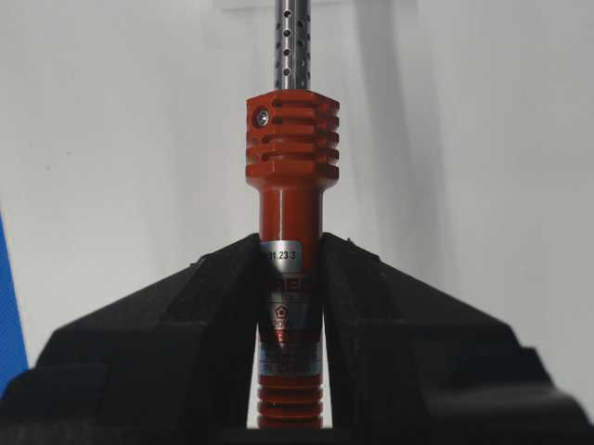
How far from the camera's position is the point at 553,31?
0.690ft

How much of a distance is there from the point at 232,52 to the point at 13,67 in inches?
2.99

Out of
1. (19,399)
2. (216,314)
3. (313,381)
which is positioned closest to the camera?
(19,399)

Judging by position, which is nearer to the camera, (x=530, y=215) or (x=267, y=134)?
(x=267, y=134)

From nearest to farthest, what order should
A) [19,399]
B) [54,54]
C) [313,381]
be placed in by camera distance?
[19,399]
[313,381]
[54,54]

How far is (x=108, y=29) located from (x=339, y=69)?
8.1 cm

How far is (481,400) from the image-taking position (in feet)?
0.229

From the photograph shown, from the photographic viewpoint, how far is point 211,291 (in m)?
0.101

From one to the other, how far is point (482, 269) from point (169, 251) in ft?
0.375

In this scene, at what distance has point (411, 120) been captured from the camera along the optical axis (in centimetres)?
21.3

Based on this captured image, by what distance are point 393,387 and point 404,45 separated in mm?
163

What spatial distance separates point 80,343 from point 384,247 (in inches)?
6.08

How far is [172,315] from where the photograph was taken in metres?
0.089

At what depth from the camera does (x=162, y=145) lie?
21.3 centimetres

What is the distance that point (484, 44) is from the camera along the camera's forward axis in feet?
0.690

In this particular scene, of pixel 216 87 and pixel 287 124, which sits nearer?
pixel 287 124

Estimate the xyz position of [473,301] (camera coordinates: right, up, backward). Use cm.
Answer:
(6.7, -2.6, -22.3)

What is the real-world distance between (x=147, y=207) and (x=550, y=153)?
146 mm

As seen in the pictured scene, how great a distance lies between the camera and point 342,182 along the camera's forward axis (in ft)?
0.708

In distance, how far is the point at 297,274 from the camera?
0.150 meters

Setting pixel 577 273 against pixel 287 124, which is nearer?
pixel 287 124

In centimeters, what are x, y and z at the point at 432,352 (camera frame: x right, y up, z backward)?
(1.8, -1.5, -7.7)

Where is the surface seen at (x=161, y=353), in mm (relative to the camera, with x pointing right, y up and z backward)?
(-17, -15, -76)
